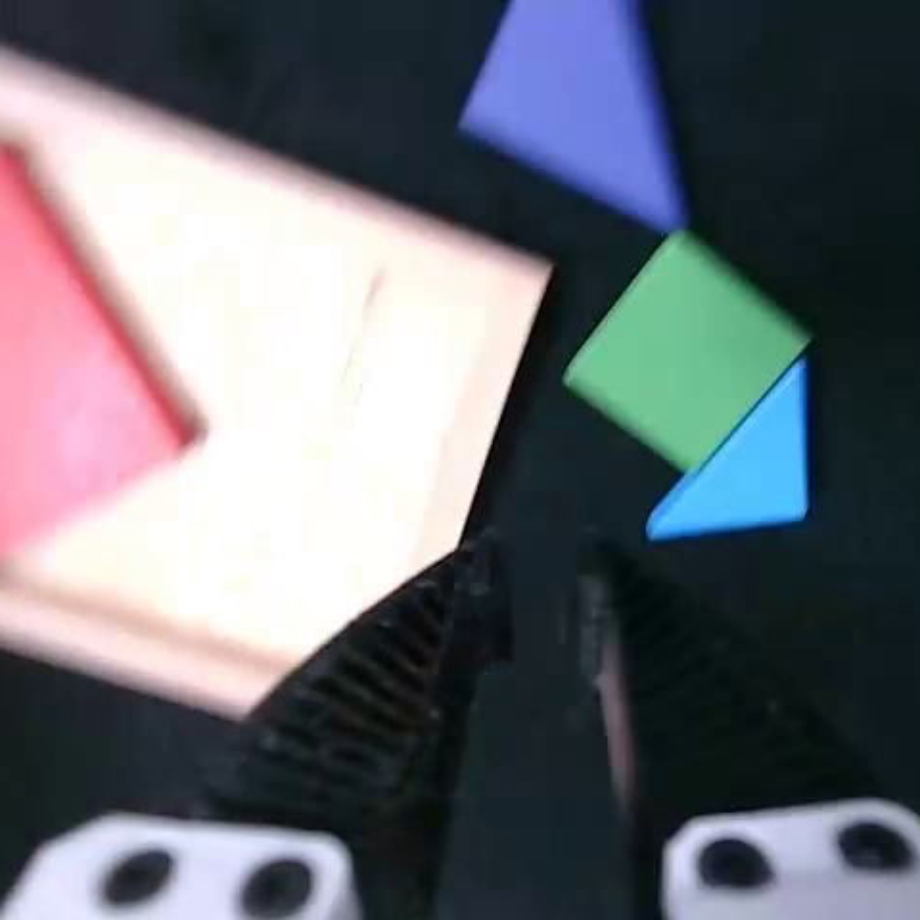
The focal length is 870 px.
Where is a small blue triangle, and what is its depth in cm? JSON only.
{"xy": [746, 472], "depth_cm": 19.3}
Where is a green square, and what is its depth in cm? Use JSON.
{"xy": [685, 349], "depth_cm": 18.4}
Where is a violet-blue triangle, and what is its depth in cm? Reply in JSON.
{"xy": [574, 96], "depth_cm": 17.2}
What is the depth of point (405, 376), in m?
0.192
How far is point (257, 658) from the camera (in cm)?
21.6
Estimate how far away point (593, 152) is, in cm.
17.6
